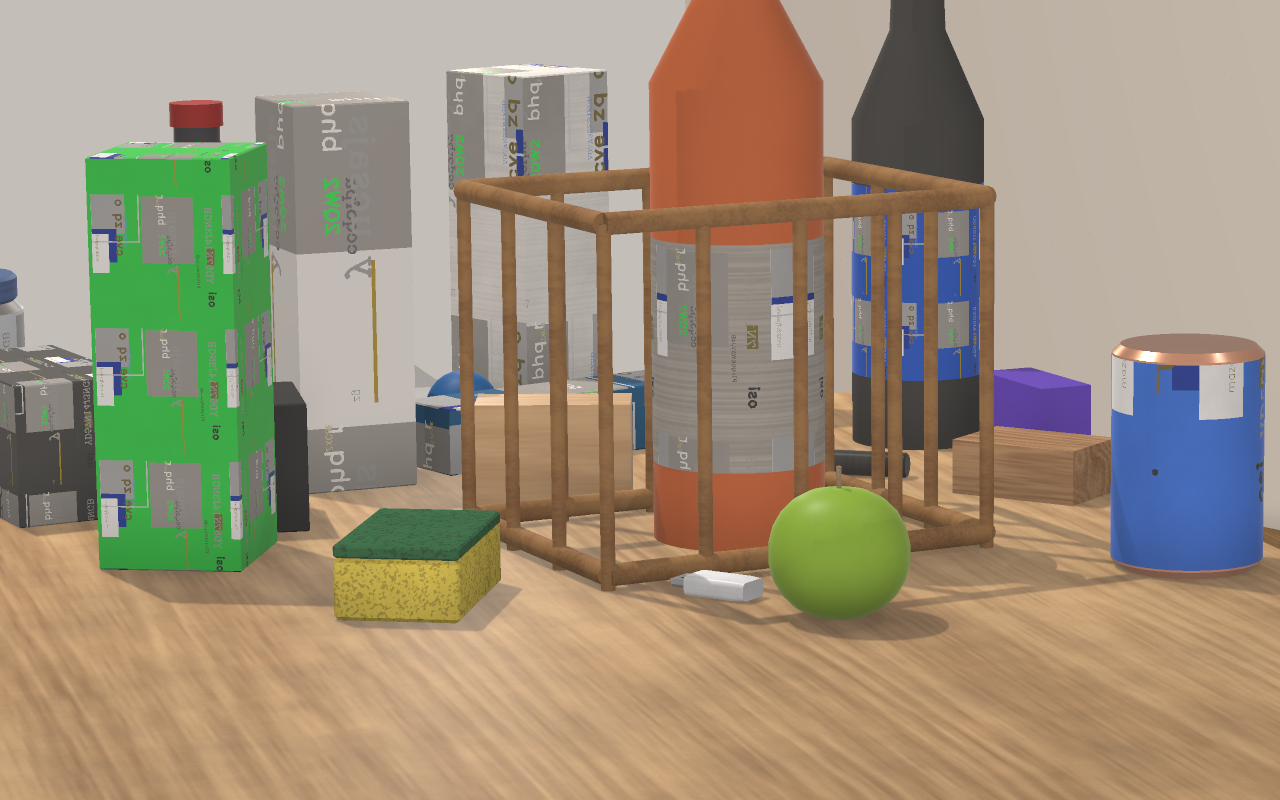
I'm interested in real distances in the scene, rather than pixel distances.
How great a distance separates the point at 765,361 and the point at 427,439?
12.11 inches

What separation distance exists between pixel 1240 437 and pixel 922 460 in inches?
14.03

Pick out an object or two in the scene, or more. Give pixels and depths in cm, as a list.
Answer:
- can (1187, 455): 190.9 cm

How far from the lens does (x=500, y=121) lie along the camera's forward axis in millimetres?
2308

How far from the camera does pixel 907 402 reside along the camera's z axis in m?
2.275

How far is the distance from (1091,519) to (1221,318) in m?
4.871

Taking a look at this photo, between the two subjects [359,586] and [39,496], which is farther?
[39,496]

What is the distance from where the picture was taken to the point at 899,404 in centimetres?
196.8

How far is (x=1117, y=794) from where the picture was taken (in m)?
1.536

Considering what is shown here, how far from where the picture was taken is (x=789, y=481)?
2002 millimetres

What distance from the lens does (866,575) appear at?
181.6cm

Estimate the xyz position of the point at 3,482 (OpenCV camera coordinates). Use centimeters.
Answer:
(-33.5, 4.3, 210.0)

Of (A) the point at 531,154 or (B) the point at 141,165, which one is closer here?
(B) the point at 141,165

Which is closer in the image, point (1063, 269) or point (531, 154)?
point (531, 154)

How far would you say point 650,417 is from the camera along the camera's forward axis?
6.879 feet

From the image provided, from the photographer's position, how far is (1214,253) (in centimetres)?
687.4

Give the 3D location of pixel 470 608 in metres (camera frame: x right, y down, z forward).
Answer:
(-0.079, 0.098, 1.866)

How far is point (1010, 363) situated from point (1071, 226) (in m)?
0.310
